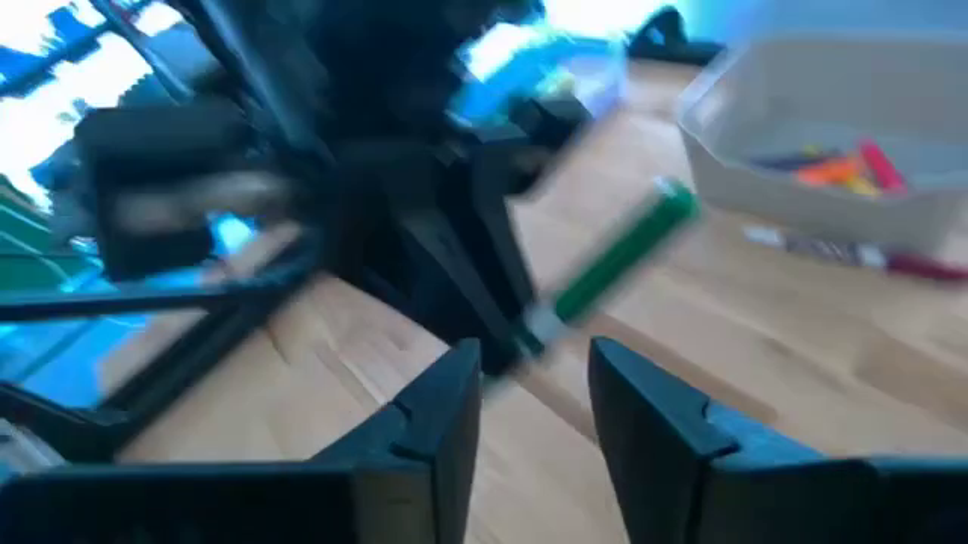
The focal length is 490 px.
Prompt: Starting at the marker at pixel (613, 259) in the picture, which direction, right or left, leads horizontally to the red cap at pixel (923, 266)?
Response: Right

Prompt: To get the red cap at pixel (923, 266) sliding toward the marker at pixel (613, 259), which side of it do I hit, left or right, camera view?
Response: Right

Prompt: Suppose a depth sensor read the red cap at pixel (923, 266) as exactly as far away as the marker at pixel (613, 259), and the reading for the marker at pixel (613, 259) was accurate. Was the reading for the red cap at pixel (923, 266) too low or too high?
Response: Too low

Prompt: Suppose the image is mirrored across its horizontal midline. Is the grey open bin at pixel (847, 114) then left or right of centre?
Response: Right

